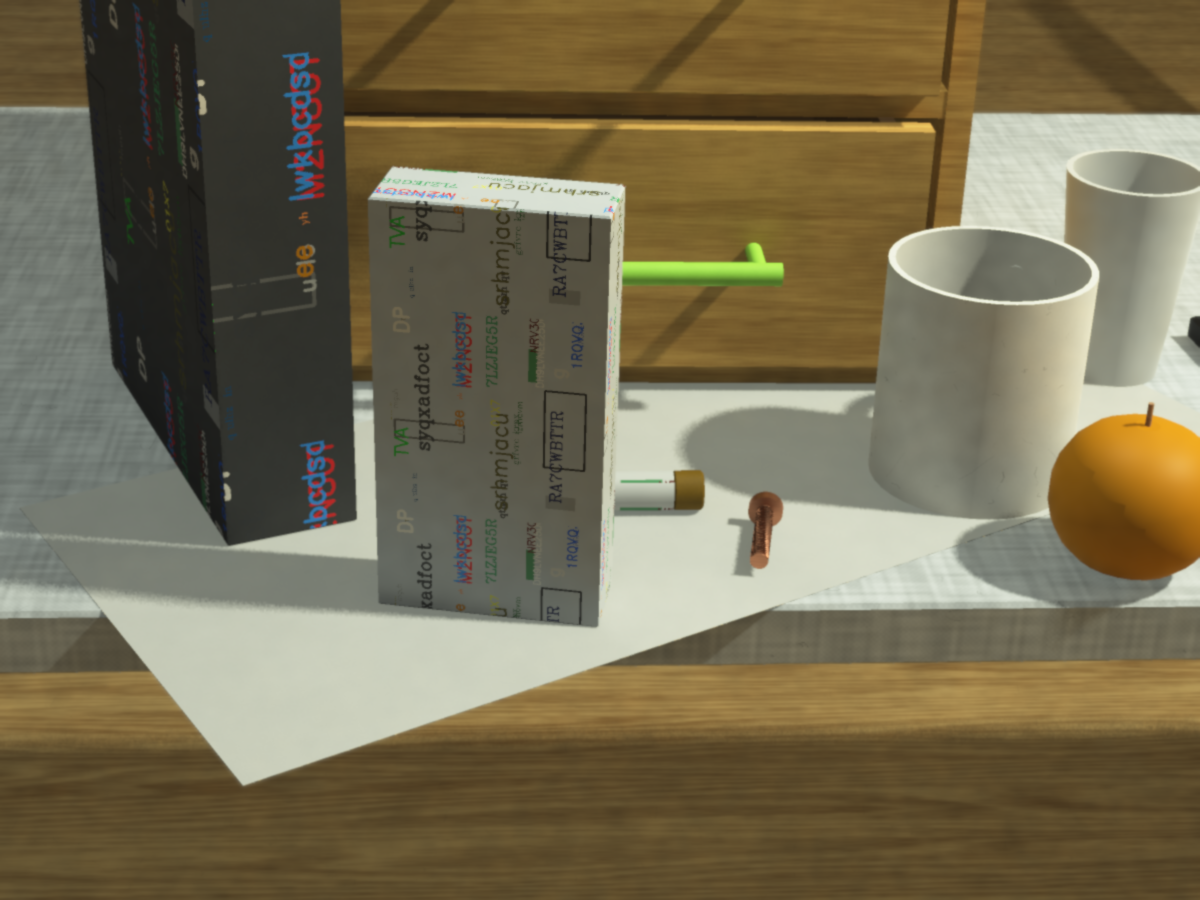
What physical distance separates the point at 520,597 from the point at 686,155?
252mm

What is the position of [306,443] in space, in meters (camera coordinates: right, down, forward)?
(-0.124, -0.003, 0.863)

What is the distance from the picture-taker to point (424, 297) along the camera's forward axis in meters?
0.77

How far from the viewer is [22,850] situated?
75.51 inches

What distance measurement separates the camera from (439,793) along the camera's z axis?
6.605ft

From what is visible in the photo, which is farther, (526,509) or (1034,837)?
(1034,837)

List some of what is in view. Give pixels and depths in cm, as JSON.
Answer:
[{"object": "cup", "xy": [1131, 252], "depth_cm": 99.4}, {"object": "bolt", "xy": [764, 521], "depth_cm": 87.8}]

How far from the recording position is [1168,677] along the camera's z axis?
7.326 ft

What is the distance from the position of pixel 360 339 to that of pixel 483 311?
24.1 cm

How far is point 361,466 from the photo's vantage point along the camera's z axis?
3.073 ft

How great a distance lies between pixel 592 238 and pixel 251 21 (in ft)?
0.52

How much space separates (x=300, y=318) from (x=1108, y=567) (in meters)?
0.35

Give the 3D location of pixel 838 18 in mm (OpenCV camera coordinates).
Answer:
(109, -197, 931)

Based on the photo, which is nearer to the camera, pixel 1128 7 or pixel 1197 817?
pixel 1197 817

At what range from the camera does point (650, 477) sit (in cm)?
89.8

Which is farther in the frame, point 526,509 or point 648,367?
point 648,367

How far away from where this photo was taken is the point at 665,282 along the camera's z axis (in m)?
0.95

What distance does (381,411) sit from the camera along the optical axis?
79.0 cm
